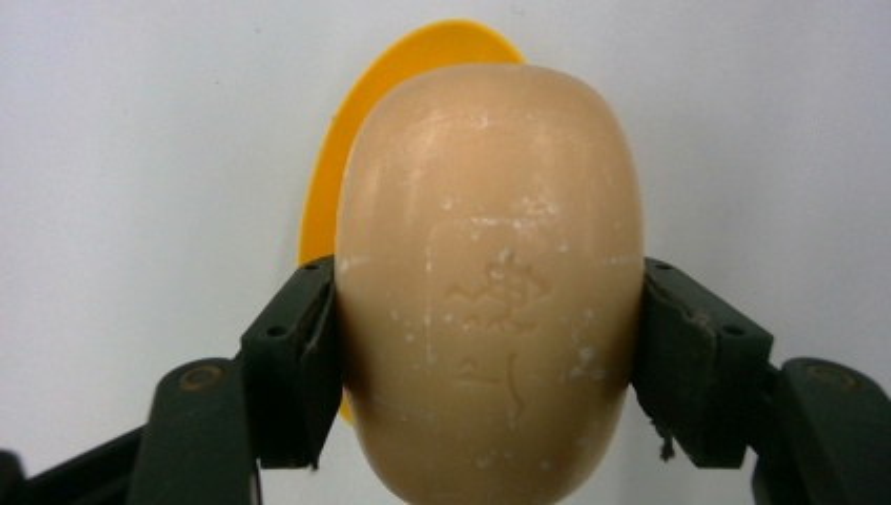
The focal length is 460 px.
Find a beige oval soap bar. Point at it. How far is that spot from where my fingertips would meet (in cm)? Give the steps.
Where the fingertips would meet: at (486, 278), depth ≈ 11.2 cm
Beige oval soap bar: at (490, 270), depth ≈ 7.1 cm
Forward = object depth - fingertip depth = 7.1 - 11.2 = -4.1 cm
Right of the fingertips ≈ -0.3 cm
Down from the fingertips ≈ -0.4 cm
Total distance = √(forward² + right² + down²) = √((-4.1)² + (-0.3)² + (-0.4)²) = 4.1 cm
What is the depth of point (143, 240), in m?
0.214
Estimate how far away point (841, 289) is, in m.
0.169
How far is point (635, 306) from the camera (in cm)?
8.4
